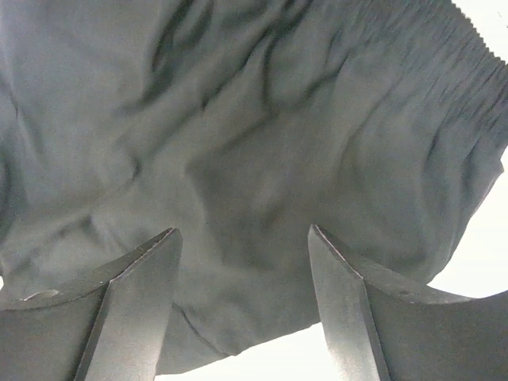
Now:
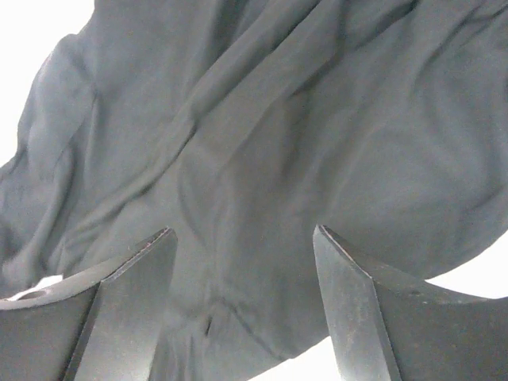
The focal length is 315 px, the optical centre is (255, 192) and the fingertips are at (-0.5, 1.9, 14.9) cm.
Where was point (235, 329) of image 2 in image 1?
[183, 330]
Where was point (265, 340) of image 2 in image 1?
[210, 339]
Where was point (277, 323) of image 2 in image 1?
[223, 324]
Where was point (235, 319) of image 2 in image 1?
[184, 321]
